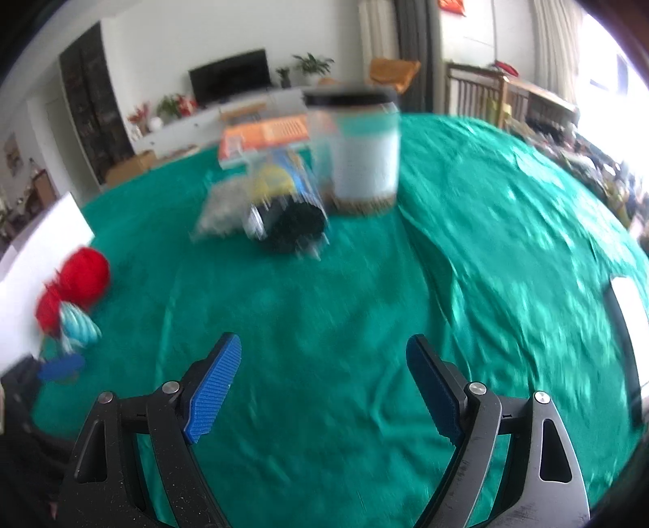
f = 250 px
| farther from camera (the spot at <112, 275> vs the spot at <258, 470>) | The spot at <112, 275> |
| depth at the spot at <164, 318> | 208mm |
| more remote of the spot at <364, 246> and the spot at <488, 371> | The spot at <364, 246> |
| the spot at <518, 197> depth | 260mm |
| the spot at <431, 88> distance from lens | 1820mm |
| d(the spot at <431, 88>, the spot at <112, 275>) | 2762mm |
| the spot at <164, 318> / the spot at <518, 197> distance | 462mm |
